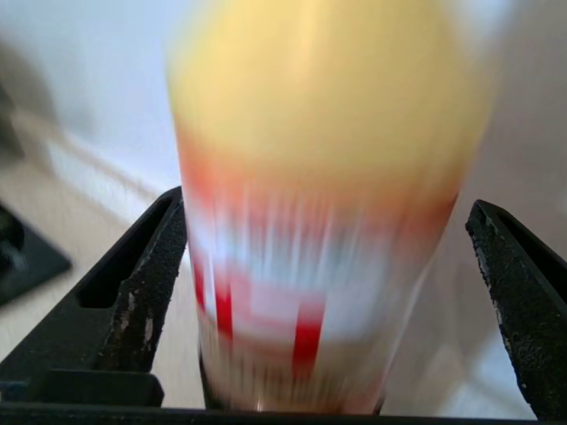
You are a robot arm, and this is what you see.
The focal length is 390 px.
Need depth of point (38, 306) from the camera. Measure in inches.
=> ~10.5 inches.
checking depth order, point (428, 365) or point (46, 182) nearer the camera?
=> Point (428, 365).
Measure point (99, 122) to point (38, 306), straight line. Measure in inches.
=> ~6.2 inches.
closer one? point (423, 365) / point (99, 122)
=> Point (423, 365).
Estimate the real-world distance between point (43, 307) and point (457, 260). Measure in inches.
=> ~10.6 inches.
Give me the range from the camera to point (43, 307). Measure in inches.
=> ~10.5 inches.
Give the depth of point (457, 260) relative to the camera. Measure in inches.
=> ~7.7 inches.
